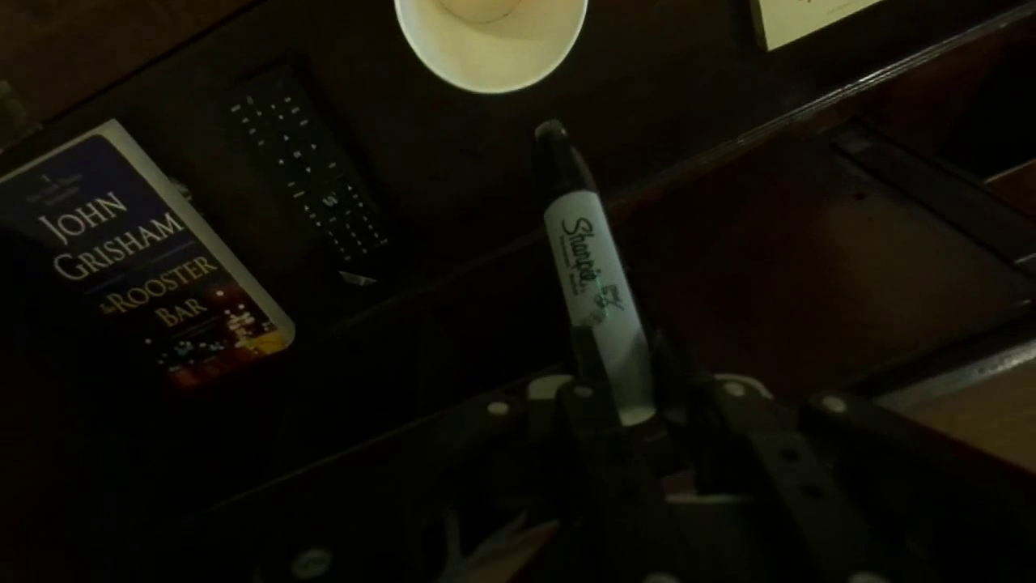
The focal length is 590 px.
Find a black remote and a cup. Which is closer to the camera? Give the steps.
Black remote: at (296, 151), depth ≈ 38.4 cm
Cup: at (490, 43), depth ≈ 34.4 cm
Comparison: 34.4 < 38.4
Closer: cup
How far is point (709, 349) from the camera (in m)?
0.326
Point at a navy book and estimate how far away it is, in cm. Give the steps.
Position in the image: (109, 231)
Opposite edges: (39, 158), (225, 373)
Size in pixels = sqrt((225 - 39)^2 + (373 - 158)^2) = 284 px
Physical size ≈ 18.9 cm
Depth = focal length * physical size / size in pixels = 590 * 18.9 / 284 = 39.3 cm
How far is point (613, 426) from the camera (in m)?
0.107
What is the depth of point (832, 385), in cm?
27.5
